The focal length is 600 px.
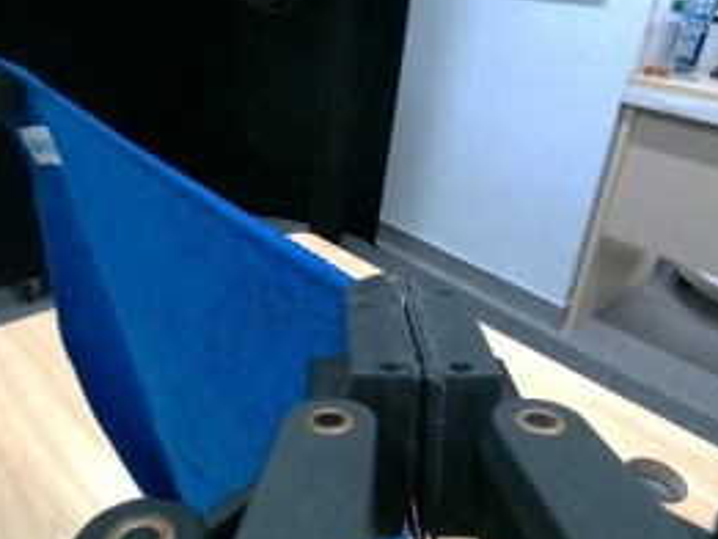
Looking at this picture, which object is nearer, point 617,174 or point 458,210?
point 617,174

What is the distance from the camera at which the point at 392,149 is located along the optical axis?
207.0 centimetres

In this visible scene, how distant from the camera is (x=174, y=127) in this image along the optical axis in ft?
5.146

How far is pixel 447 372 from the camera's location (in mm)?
78

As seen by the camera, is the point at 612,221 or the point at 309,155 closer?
the point at 612,221

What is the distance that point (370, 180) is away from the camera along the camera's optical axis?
1865 millimetres

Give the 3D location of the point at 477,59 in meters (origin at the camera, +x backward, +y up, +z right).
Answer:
(-1.747, 0.607, 0.340)

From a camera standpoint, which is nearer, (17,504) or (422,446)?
(422,446)

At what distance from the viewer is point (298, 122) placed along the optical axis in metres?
1.763

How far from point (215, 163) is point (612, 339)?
1.253 metres

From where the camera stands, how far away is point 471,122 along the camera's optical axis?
1821mm

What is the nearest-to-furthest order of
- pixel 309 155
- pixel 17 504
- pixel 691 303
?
pixel 17 504
pixel 309 155
pixel 691 303

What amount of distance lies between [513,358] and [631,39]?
1149 mm

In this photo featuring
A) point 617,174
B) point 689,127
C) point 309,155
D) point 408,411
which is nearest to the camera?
point 408,411

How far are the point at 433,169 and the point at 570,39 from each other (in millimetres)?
579

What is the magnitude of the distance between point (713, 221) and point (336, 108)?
3.297 feet

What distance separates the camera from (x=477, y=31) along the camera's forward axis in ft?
5.654

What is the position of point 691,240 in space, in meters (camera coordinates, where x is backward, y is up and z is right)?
(-1.508, 0.072, 0.831)

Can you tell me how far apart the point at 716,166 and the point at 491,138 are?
599mm

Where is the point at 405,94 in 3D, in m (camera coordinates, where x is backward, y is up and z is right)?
(-1.965, 0.568, 0.151)

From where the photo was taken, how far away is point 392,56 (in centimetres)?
168.8

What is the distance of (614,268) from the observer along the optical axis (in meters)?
1.844

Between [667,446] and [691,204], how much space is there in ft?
3.735
